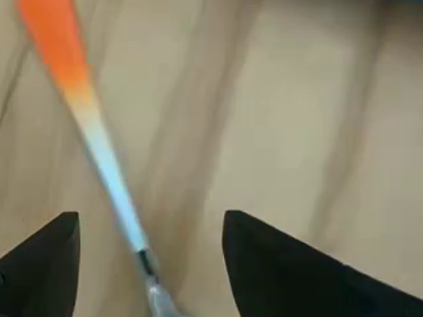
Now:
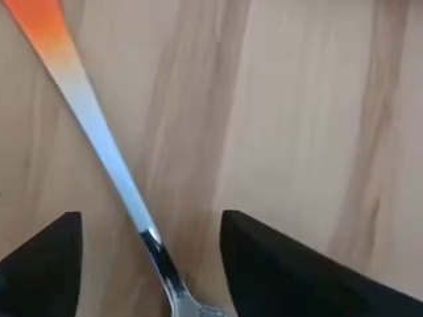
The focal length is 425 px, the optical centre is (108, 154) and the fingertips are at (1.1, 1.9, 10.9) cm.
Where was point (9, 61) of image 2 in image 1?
[38, 95]
